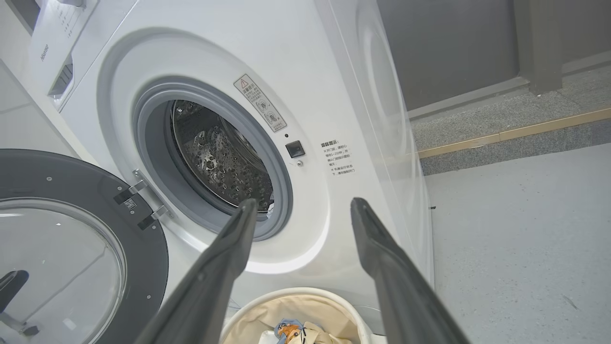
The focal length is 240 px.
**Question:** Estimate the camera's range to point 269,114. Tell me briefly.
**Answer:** 321 millimeters, roughly.

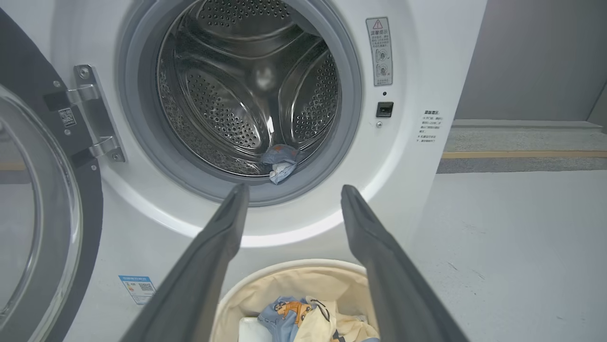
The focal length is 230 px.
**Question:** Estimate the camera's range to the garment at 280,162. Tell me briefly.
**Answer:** 447 millimeters, roughly.

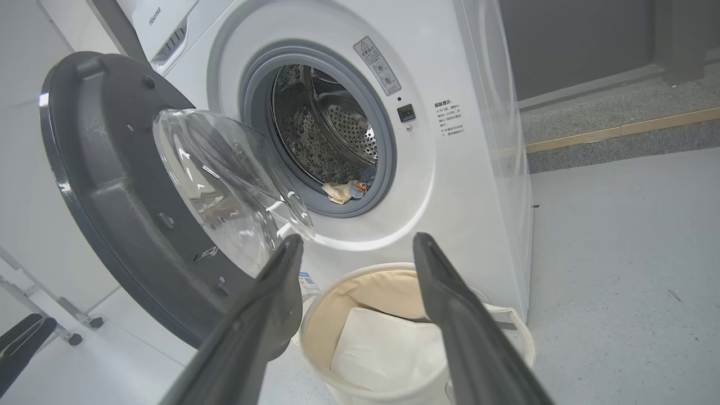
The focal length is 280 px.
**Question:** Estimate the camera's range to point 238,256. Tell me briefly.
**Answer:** 336 millimeters, roughly.

